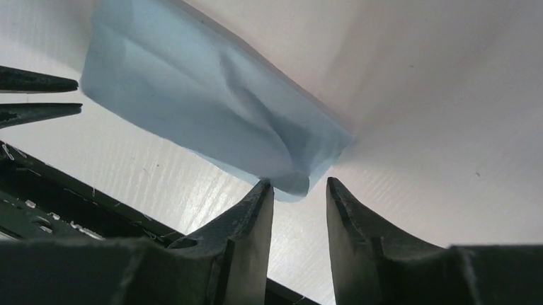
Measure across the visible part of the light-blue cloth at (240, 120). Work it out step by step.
True span ≈ 13.6 cm
Endpoints: (92, 25), (323, 173)
Span in pixels = √((323 − 92)² + (173 − 25)²) = 274 px
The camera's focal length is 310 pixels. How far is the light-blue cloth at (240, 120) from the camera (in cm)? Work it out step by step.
Distance = focal length × true span / span in pixels = 310 × 13.6 / 274 = 15.4 cm
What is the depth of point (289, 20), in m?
0.132
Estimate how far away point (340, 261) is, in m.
0.095
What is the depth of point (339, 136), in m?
0.153
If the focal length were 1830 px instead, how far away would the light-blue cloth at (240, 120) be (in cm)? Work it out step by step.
Distance = focal length × true span / span in pixels = 1830 × 13.6 / 274 = 90.8 cm
